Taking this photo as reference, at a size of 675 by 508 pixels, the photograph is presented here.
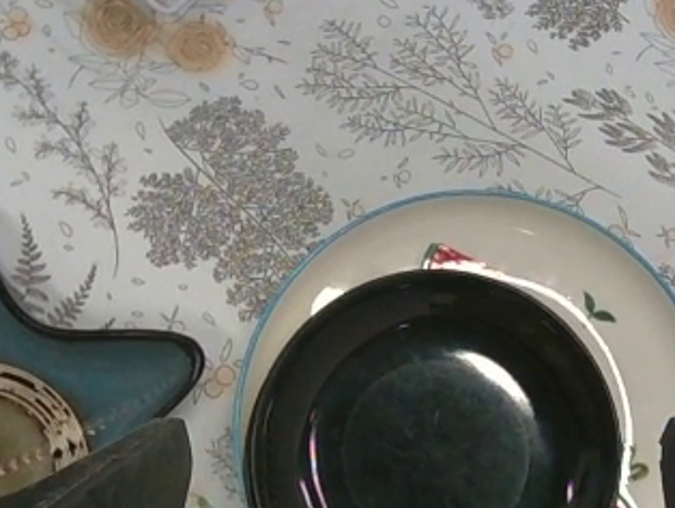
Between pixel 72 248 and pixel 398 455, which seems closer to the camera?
pixel 398 455

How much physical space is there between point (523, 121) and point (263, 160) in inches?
5.03

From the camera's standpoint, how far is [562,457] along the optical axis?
329mm

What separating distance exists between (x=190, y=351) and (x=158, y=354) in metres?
0.015

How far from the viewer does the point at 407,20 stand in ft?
1.421

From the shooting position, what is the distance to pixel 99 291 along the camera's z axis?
1.333 feet

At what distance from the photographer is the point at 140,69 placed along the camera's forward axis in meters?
0.436

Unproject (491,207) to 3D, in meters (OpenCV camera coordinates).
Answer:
(0.068, -0.020, 0.373)

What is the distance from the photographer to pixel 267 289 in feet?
1.314

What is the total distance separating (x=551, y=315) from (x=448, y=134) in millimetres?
118

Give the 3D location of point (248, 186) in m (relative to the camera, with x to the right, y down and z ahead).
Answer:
(-0.042, -0.032, 0.415)

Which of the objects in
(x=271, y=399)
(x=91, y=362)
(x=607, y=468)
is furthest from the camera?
(x=91, y=362)

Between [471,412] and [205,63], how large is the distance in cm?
21.8

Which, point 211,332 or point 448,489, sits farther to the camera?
point 211,332

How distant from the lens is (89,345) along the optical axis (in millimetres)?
366

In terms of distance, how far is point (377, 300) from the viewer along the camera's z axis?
1.146 feet

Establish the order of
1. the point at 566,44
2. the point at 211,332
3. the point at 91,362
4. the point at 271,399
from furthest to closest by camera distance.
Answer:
the point at 566,44
the point at 211,332
the point at 91,362
the point at 271,399

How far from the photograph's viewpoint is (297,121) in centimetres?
42.2

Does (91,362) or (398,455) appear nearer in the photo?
(398,455)

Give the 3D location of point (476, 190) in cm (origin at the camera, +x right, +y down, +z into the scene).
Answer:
(6.7, -3.0, 40.6)

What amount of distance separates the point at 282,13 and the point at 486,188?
0.446 ft

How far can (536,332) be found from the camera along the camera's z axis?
0.339 m

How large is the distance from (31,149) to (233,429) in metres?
0.169
